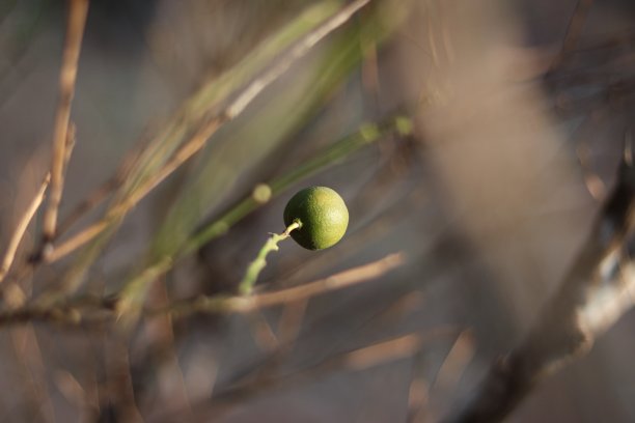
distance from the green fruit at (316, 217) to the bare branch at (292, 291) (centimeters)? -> approximately 4.1 centimeters
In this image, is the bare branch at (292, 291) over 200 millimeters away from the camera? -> no
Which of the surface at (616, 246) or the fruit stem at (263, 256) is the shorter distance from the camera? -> the fruit stem at (263, 256)
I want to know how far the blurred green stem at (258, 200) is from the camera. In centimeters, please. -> approximately 15.0 centimeters
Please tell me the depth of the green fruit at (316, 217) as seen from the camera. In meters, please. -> approximately 0.133 meters
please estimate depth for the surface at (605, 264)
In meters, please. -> approximately 0.168 meters
